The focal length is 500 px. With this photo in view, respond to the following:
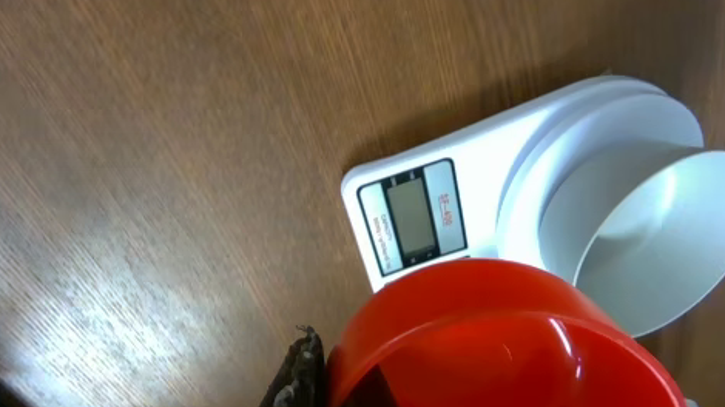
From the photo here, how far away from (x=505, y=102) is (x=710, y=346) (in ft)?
1.386

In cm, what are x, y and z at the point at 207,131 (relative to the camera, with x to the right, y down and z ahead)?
(-7.7, -3.6, 24.5)

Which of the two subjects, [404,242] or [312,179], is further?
[404,242]

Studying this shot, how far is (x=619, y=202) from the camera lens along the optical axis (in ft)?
0.798

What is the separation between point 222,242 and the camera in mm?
278

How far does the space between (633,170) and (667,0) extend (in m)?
0.125

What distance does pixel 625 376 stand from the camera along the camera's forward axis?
0.099m

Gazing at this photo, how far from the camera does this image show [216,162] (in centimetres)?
25.4

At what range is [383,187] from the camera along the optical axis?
0.905 feet

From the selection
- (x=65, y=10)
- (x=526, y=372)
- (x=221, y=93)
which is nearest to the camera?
(x=526, y=372)

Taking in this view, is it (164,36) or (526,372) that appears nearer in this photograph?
(526,372)

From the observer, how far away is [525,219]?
0.296 meters

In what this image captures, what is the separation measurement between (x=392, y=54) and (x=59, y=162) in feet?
0.561

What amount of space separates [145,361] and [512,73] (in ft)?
0.909

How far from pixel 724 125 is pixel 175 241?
39.0cm

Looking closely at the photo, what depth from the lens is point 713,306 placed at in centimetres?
49.7

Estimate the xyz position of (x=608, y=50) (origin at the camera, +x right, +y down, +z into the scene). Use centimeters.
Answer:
(14.8, -9.3, 30.4)

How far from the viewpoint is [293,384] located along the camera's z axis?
73 mm

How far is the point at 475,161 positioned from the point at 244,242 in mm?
138

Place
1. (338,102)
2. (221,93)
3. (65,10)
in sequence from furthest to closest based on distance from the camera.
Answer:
(338,102) → (221,93) → (65,10)

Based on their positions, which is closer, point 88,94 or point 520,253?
point 88,94

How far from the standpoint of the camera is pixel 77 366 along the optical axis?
28.6 cm

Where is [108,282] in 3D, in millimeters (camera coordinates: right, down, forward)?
(-138, 43, 266)
